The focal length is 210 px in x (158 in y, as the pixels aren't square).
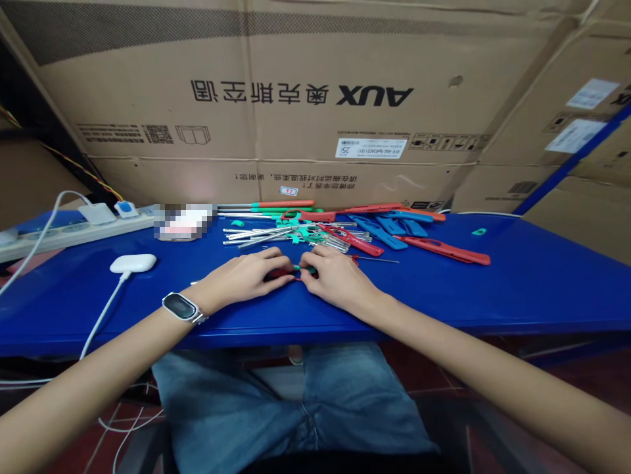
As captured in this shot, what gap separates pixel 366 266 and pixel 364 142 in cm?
33.1

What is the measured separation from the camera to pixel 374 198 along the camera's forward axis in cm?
57.0

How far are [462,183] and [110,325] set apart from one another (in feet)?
2.591

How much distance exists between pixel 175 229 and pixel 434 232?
596mm

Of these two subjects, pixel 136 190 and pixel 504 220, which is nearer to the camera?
pixel 136 190

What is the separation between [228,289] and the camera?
250 millimetres

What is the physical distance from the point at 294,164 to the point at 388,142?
0.661ft

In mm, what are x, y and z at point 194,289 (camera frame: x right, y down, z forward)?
(-150, 85, 246)

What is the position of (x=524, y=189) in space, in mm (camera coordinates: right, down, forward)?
(553, -167, 631)

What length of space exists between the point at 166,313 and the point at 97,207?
0.353 meters

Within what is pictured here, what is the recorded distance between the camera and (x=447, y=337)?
23.9 centimetres

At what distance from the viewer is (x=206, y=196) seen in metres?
0.506

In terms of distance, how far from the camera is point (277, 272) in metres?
0.344

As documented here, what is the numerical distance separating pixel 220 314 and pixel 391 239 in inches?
14.50

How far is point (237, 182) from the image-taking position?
48.4 cm

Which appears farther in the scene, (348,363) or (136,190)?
(136,190)

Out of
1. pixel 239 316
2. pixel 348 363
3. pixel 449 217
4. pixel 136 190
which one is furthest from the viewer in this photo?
pixel 449 217

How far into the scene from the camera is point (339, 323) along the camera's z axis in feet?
0.954

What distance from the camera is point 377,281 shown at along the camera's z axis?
385 millimetres

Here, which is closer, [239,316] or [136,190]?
[239,316]

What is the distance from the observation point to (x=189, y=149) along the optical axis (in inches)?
16.01

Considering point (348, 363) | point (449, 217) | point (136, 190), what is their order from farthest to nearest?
1. point (449, 217)
2. point (136, 190)
3. point (348, 363)

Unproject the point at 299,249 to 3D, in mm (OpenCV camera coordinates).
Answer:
(-34, 33, 421)
